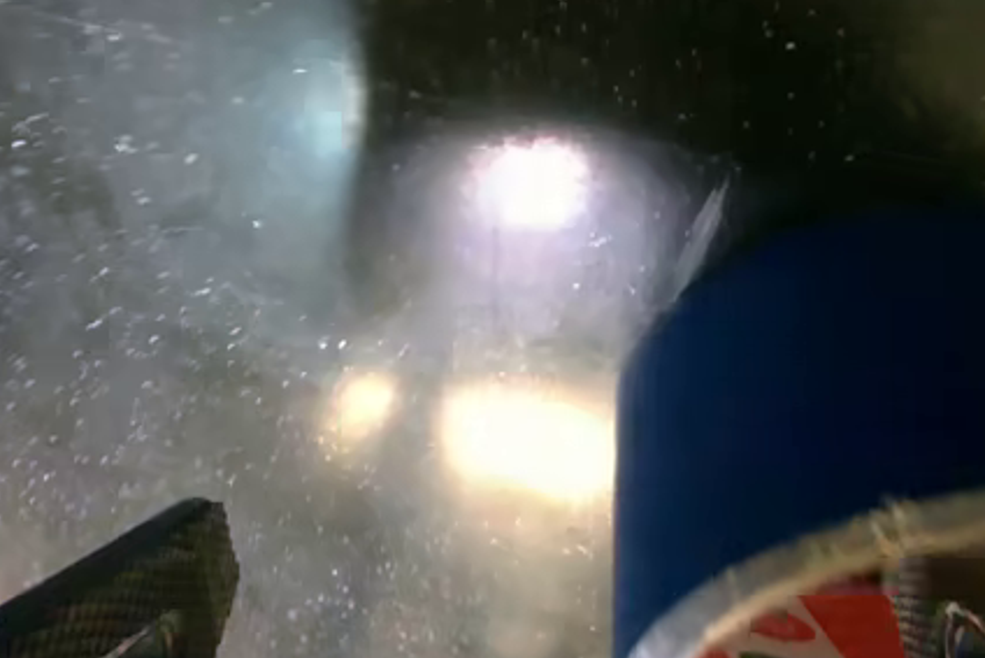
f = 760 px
> gap between jaw tips and the tape roll at [935, 410]?
4.9 centimeters.
